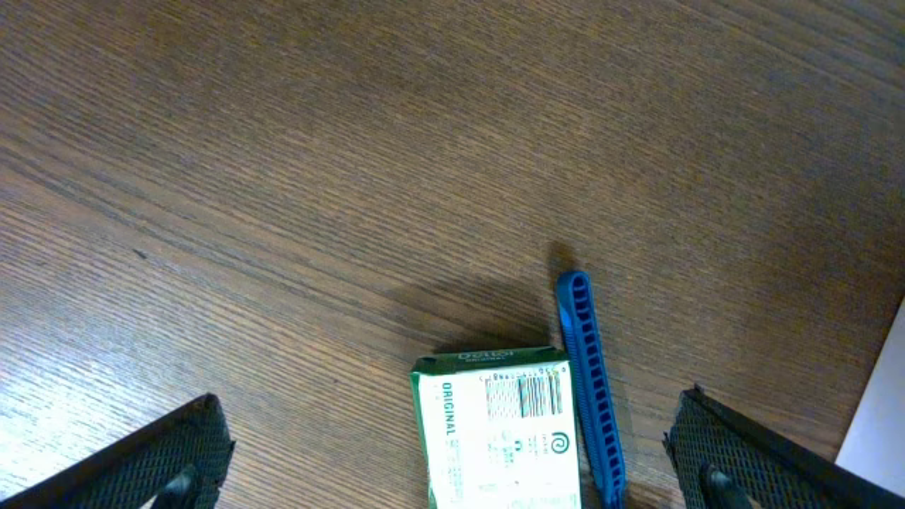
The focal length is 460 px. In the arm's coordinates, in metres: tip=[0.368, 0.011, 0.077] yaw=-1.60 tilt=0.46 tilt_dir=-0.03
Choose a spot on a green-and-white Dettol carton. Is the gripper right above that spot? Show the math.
Green-and-white Dettol carton: pixel (495, 409)
Going straight down, the gripper lands at: (452, 340)
Error right in the picture ≈ 0.015 m
Error up in the picture ≈ -0.018 m
Picture right, in the arm's axes = (cos(yaw), sin(yaw)) = (cos(-1.60), sin(-1.60)) = (-0.029, -1.000)
Picture up, in the arm's axes = (-sin(yaw), cos(yaw)) = (1.000, -0.029)
Move = error right × picture right + error up × picture up = 0.015 × (-0.029, -1.000) + (-0.018) × (1.000, -0.029) = (-0.018, -0.014) m
Goal = tip + move = (0.368, 0.011) + (-0.018, -0.014) = (0.350, -0.003) m
Distance to move = √((-0.018)² + (-0.014)²) = 0.023 m
Lined up (within 0.02 m)? 0.023 ≥ 0.02, so no
